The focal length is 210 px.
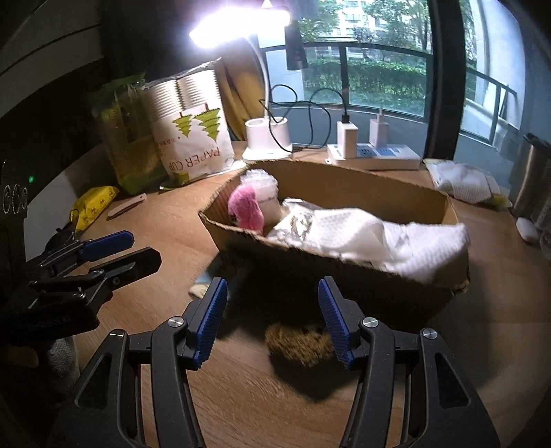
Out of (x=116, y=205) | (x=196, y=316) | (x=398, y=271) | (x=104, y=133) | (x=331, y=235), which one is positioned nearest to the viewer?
(x=196, y=316)

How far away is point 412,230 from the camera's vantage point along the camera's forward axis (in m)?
0.171

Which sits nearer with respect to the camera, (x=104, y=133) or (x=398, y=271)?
(x=398, y=271)

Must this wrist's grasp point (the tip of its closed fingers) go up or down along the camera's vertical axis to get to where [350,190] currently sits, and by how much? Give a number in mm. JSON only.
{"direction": "up", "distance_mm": 79}

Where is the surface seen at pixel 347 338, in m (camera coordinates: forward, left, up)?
(0.069, -0.029, -0.043)

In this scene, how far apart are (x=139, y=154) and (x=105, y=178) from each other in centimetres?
16.3

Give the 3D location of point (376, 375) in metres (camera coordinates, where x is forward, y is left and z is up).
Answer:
(0.048, -0.033, -0.047)

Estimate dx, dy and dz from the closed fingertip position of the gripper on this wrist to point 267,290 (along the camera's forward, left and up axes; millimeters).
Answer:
(83, 5, -31)

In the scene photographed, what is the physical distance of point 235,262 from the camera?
0.215 meters

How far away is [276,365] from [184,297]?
12.6 cm

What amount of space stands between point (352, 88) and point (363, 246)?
51.9 cm

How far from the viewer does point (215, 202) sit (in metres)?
0.231

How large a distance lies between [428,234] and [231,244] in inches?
7.38

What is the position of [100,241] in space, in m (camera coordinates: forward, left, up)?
(0.152, 0.163, -0.015)

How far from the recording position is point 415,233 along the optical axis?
16.1 centimetres

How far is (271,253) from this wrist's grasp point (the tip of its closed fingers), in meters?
0.055

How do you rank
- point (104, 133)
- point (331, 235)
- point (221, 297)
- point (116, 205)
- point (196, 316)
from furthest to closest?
1. point (116, 205)
2. point (104, 133)
3. point (331, 235)
4. point (221, 297)
5. point (196, 316)

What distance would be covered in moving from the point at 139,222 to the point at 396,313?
1.335 ft

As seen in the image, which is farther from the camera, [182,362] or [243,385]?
[243,385]

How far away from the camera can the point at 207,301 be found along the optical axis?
9.4cm

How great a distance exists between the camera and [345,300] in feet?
0.306

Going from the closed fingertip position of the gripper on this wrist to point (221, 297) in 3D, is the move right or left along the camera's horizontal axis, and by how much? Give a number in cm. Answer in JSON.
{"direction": "left", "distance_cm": 2.8}

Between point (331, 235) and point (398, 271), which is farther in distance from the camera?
point (331, 235)

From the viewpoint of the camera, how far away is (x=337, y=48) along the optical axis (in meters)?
0.402

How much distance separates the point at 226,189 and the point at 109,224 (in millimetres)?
296

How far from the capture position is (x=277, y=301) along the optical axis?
203 mm

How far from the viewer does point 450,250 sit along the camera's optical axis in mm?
115
